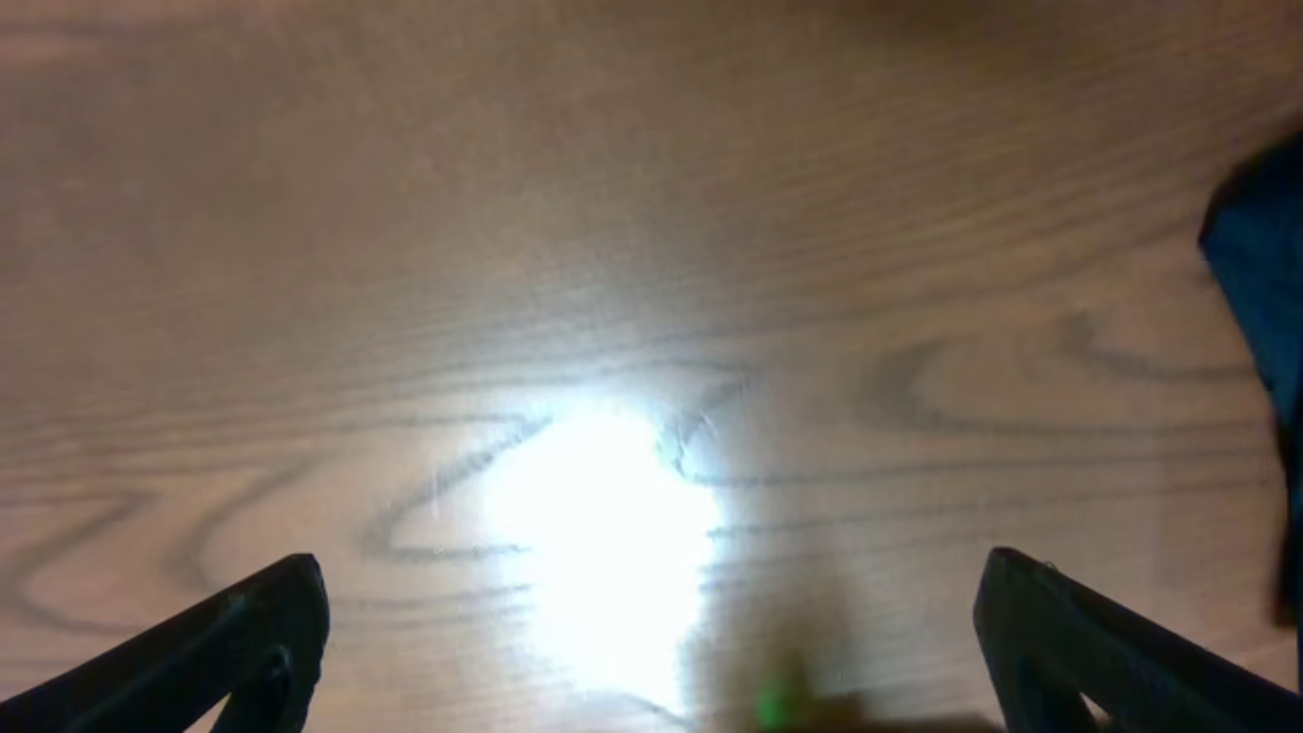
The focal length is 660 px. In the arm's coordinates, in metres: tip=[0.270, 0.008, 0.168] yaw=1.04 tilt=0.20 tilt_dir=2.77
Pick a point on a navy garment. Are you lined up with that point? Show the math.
Navy garment: pixel (1251, 241)
Where the gripper would land: (662, 348)
Gap right in the image ≈ 0.216 m
Gap up in the image ≈ 0.045 m
Image right, in the arm's axes = (cos(yaw), sin(yaw)) = (cos(1.04), sin(1.04)) = (0.506, 0.862)
Image up, in the arm's axes = (-sin(yaw), cos(yaw)) = (-0.862, 0.506)
Move = gap right · image right + gap up · image up = 0.216 · (0.506, 0.862) + 0.045 · (-0.862, 0.506) = (0.071, 0.209) m
Goal = tip + move = (0.270, 0.008) + (0.071, 0.209) = (0.341, 0.217) m
Length of the move = √(0.071² + 0.209²) = 0.221 m
Lined up (within 0.02 m)? 0.221 ≥ 0.02, so no
